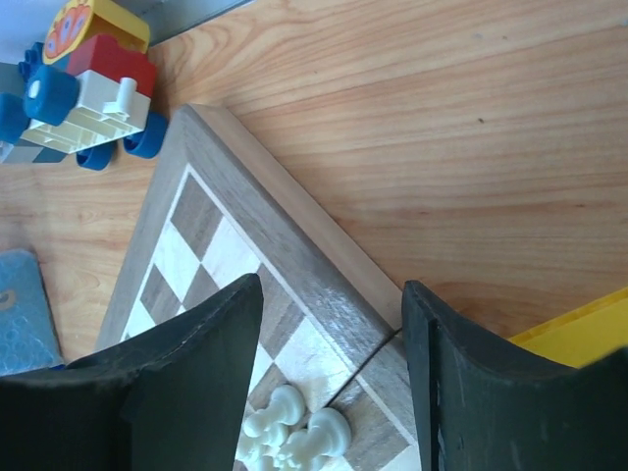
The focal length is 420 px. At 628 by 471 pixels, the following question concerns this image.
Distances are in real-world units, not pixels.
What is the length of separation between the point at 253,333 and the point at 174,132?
4.51 inches

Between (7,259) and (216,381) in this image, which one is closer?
(216,381)

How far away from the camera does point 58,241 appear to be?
0.377m

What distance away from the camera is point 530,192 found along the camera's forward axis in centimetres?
12.7

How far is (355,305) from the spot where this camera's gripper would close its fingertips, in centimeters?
1.2

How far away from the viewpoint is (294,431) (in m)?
0.170

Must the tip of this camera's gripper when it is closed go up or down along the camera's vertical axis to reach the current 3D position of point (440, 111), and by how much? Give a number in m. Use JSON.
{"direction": "up", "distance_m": 0.060}

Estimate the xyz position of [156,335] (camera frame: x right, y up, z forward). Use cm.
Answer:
(-3.4, -2.1, 9.3)

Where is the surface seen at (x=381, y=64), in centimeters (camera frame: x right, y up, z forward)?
(2.5, 6.4, 15.4)

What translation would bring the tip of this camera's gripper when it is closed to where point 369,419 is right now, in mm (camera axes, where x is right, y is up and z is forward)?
(14, -49, 1)

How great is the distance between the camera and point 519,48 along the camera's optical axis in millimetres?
123

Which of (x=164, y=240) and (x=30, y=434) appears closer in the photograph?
(x=30, y=434)

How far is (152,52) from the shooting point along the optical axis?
0.247m

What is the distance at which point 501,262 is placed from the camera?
13.6 cm

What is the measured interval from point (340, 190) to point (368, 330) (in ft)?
0.196

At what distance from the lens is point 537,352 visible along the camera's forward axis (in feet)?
0.411

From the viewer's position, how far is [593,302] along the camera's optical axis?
0.118 m

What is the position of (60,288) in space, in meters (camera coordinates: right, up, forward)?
(-0.225, -0.048, 0.392)

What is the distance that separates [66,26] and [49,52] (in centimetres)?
2.1

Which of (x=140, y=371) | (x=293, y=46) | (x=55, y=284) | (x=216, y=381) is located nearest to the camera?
(x=140, y=371)

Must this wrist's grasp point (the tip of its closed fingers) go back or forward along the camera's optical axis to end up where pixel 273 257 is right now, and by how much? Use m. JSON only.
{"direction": "forward", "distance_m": 0.021}

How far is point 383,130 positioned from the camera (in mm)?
158

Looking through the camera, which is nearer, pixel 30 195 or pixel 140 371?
pixel 140 371

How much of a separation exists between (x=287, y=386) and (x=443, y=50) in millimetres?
139

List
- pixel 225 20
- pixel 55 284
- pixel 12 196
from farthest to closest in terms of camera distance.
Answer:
pixel 12 196
pixel 55 284
pixel 225 20

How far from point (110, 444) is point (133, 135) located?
8.16 inches

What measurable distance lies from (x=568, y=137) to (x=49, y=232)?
40.8cm
